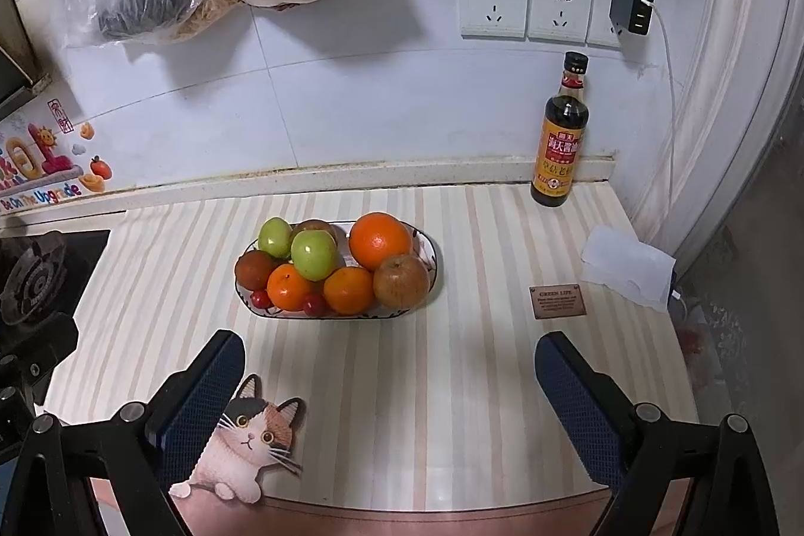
Quick check: the brown fruit located at (402,284) wider than 30 millimeters?
A. No
B. Yes
Answer: B.
What is the distance between the camera and the sauce bottle?
A. 427 millimeters
B. 630 millimeters
Answer: A.
Ignore everything else; how wide is the green apple located at (313,246)?
A. 28 millimeters
B. 8 millimeters
C. 14 millimeters
D. 53 millimeters
Answer: D.
I need the actual distance from the brown fruit located at (402,284) to the sauce bottle located at (567,115), not the on-screen one.
A. 306 millimeters
B. 523 millimeters
Answer: A.
What depth does the camera see the green apple located at (313,246) at?
A. 286 millimeters
B. 601 millimeters
C. 415 millimeters
Answer: C.
